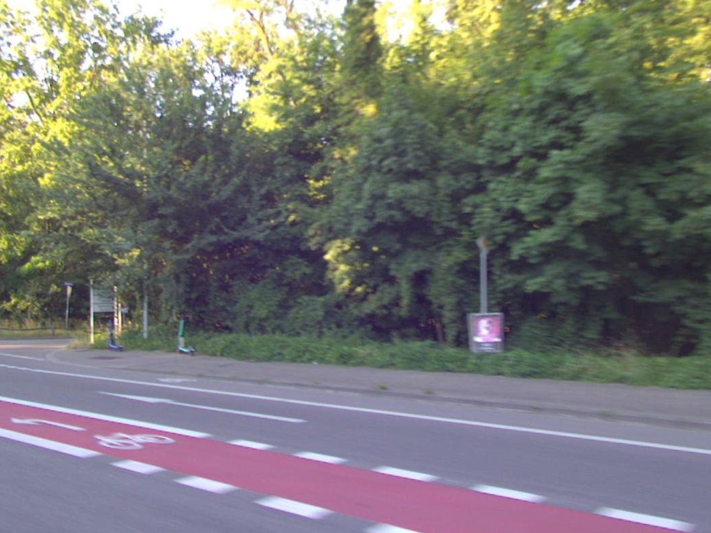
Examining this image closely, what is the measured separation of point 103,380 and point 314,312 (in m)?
8.51

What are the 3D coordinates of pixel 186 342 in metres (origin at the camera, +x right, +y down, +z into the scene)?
(-5.48, 2.41, 21.55)

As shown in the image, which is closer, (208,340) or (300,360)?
(300,360)

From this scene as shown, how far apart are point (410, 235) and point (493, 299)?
281cm

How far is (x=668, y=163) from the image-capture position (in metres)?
14.2

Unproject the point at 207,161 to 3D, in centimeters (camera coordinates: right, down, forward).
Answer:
(-495, -341, 2240)

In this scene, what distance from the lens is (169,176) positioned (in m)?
19.5

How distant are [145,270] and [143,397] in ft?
38.9

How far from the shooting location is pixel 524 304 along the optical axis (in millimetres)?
17259

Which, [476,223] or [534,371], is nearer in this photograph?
[534,371]

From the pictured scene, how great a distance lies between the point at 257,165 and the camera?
24.0 m

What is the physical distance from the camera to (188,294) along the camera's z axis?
22.3 meters

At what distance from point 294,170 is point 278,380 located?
921cm

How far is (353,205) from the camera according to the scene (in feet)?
57.6

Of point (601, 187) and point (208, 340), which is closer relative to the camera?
point (601, 187)

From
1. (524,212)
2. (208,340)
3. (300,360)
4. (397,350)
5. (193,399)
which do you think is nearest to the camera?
(193,399)

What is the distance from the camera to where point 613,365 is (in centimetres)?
1413

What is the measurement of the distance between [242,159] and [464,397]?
504 inches

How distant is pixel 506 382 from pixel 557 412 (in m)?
2.99

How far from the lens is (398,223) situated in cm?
1822

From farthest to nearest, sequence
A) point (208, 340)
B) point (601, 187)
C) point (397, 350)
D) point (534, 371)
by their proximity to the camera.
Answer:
point (208, 340)
point (397, 350)
point (534, 371)
point (601, 187)

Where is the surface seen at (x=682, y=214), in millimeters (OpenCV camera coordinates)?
(7162, -1114, 16037)

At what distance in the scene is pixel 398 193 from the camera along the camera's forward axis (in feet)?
54.0
